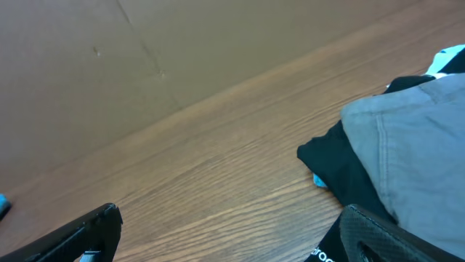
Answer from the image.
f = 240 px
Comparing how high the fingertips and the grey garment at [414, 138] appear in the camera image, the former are lower.
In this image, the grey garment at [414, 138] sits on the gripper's right.
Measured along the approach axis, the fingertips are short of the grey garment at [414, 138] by 14.5 centimeters.
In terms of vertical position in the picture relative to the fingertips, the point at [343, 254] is further down.
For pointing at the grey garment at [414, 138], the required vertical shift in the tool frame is down.
